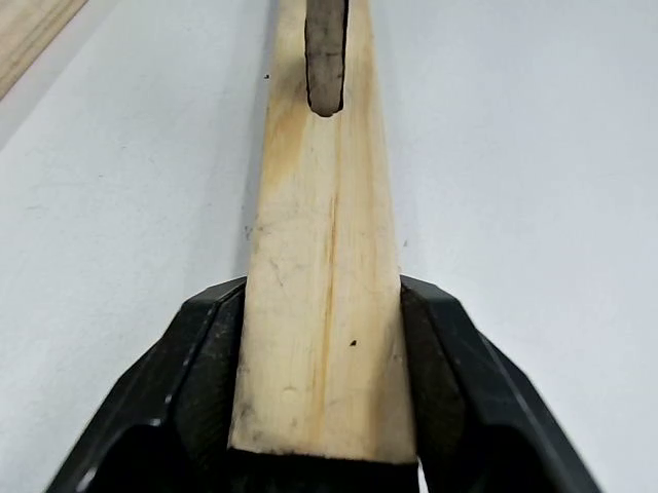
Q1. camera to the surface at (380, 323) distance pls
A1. Around 77 mm.

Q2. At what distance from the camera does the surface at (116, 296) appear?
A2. Around 104 mm.

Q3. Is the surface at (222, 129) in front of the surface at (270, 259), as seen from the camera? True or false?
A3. False.

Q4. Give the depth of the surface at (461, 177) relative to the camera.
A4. Around 128 mm.

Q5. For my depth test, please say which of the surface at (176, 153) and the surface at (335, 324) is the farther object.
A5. The surface at (176, 153).

